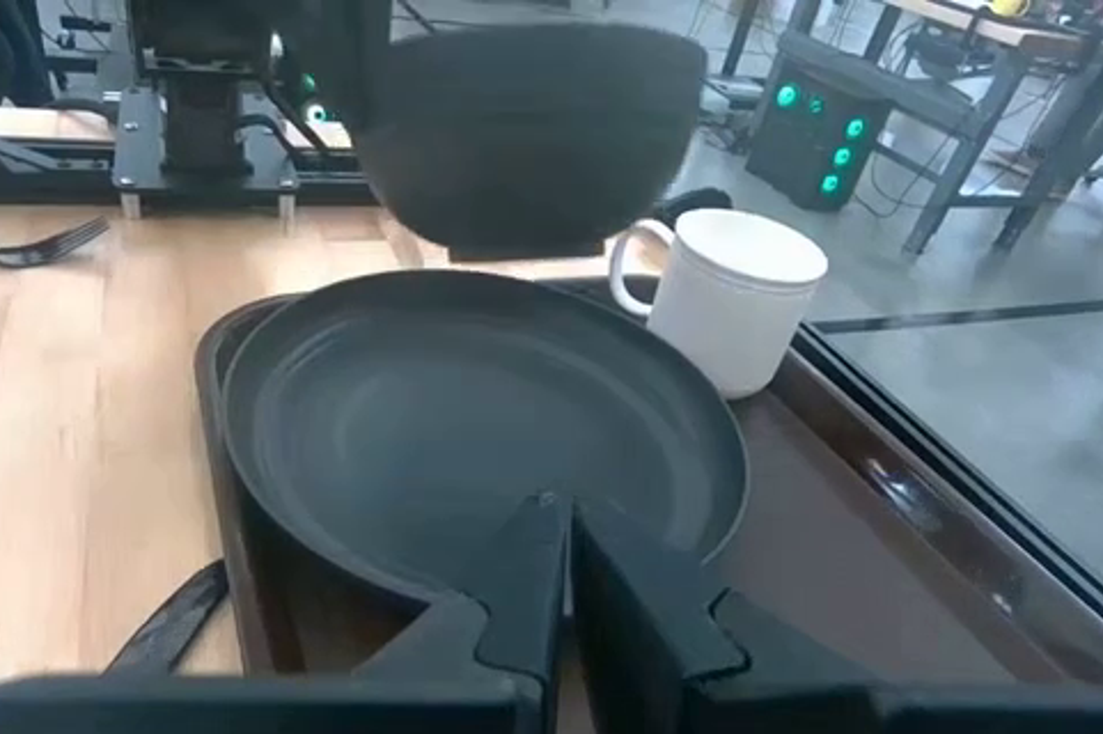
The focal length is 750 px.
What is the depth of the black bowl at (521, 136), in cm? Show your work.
Physical size ≈ 12.8 cm
Edges: (354, 139), (689, 139)
Size in pixels = 689 − 354 = 335 px
Distance from the camera = focal length × physical size / size in pixels = 750 × 12.8 / 335 = 28.7 cm
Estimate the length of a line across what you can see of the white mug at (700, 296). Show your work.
Physical size ≈ 8.9 cm
Edges: (675, 348), (742, 215)
Size in pixels = √((742 − 675)² + (348 − 215)²) = 149 px
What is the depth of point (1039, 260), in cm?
298.2
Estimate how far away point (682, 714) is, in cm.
6.2
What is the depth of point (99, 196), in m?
0.51
